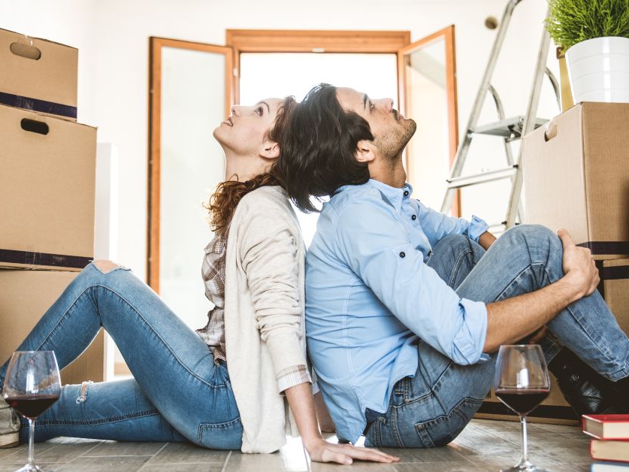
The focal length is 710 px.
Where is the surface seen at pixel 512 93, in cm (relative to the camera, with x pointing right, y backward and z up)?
(143, -501, 102)

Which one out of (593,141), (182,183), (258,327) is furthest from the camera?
(182,183)

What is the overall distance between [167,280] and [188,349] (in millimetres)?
3391

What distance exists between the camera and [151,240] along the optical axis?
4.85 m

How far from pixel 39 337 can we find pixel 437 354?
89 cm

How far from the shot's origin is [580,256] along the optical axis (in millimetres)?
1362

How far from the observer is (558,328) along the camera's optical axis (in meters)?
1.37

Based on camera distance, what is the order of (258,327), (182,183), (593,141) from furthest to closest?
(182,183) → (593,141) → (258,327)

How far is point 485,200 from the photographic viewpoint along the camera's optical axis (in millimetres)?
4905

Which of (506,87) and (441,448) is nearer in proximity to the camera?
(441,448)

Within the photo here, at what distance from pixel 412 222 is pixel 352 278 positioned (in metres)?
0.32

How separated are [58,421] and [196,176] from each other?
3323mm

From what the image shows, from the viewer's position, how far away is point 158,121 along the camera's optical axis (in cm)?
495

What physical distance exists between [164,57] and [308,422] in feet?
13.4

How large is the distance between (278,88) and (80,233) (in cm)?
372

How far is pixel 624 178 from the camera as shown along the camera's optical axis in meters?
1.99

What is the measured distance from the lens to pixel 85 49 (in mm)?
4896

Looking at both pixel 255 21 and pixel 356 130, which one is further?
pixel 255 21

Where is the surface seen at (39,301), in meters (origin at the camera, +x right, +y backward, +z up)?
(-0.79, -2.07, -0.19)

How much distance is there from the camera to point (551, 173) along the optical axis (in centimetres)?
217

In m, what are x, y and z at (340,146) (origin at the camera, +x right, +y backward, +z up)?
(0.06, -1.57, 0.20)

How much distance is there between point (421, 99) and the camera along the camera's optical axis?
17.0ft

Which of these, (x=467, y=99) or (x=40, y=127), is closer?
(x=40, y=127)
